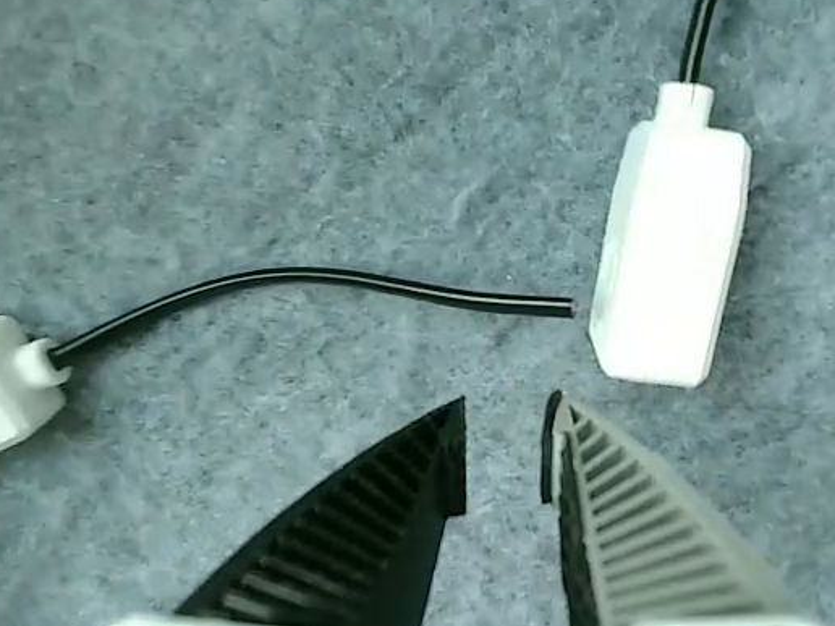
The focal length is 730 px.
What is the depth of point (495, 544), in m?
0.189
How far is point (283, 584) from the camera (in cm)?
8.7
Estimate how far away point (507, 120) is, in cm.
14.6
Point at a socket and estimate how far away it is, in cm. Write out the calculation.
Location: (669, 258)
Endpoints: (643, 381), (702, 86)
Size in the image = √((702 − 643)² + (381 − 86)²) = 301 px
True size ≈ 5.5 cm
Depth = focal length × true size / size in the image = 730 × 5.5 / 301 = 13.3 cm
